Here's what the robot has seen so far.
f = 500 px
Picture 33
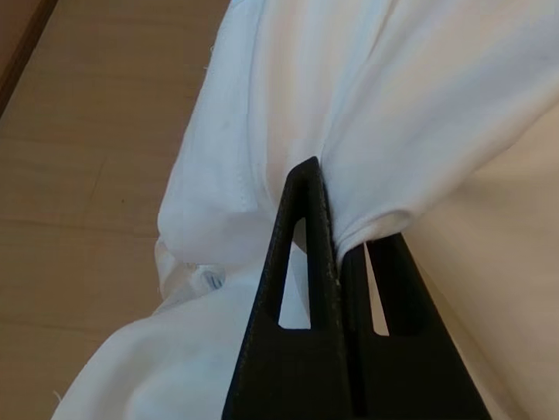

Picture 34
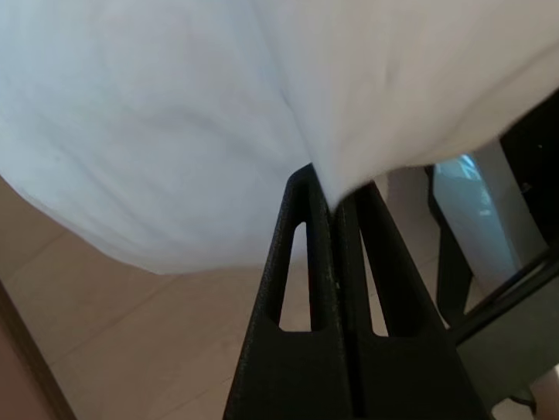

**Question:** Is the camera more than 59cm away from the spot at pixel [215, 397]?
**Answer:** yes

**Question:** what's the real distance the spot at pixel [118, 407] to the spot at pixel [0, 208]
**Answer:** 44cm

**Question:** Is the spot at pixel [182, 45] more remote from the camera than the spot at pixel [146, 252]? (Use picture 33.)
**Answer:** yes

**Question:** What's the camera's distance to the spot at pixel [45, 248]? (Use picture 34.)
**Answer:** 92cm

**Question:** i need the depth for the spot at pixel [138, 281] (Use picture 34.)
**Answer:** 91cm

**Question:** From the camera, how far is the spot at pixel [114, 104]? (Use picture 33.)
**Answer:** 110cm

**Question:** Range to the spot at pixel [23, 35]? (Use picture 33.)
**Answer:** 115cm

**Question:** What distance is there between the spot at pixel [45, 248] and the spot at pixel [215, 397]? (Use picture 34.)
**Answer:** 42cm

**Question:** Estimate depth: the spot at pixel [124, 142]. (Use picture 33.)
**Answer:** 106cm

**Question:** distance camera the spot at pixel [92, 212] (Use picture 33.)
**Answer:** 98cm

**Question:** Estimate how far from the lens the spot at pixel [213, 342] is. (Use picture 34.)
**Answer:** 93cm

